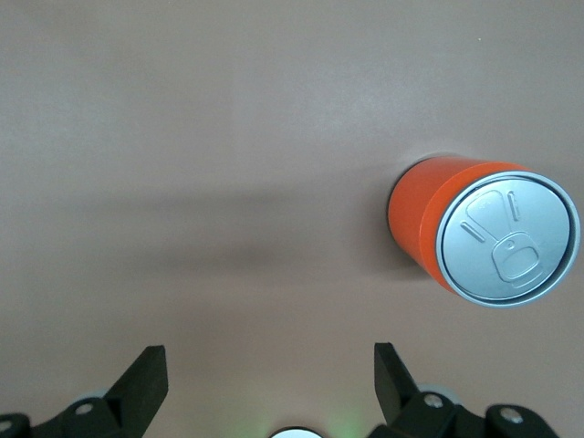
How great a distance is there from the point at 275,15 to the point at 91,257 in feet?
1.718

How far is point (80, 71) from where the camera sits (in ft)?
1.878

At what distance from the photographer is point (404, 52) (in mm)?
553

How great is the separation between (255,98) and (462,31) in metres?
0.338

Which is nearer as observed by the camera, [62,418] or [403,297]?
[62,418]

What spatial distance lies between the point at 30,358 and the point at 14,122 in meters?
0.447

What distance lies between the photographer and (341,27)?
1.798 ft

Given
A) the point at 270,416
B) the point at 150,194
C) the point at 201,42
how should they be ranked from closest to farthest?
the point at 201,42 < the point at 150,194 < the point at 270,416

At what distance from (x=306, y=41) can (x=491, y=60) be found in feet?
0.963

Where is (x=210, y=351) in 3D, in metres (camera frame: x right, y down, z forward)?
(-0.160, 0.250, 0.670)

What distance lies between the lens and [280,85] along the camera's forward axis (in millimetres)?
569

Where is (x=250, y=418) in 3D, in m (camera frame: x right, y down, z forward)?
(-0.087, 0.394, 0.698)

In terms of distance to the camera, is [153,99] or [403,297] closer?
[153,99]

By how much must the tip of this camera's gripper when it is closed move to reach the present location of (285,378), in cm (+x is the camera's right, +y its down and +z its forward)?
(-0.7, 24.4, 51.3)

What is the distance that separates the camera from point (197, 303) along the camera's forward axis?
2.134 ft

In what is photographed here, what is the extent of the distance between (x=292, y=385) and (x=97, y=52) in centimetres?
67.9

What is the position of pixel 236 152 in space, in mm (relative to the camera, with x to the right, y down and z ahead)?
(-96, -113, 593)

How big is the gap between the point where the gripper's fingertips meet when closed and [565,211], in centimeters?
41.1

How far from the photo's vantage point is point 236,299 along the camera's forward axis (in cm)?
64.6

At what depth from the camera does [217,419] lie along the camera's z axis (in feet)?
2.300

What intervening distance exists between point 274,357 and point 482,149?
0.521 meters

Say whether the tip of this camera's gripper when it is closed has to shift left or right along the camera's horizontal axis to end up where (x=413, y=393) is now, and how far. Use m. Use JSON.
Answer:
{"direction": "right", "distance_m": 0.050}

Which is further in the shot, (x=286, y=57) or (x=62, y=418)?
(x=286, y=57)

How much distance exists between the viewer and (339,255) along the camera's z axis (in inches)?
24.57

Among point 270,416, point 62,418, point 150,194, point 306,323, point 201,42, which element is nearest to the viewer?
point 62,418

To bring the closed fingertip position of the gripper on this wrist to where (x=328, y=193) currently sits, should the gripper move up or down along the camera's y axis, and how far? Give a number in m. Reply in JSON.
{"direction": "up", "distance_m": 0.105}

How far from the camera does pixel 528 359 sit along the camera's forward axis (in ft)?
2.141
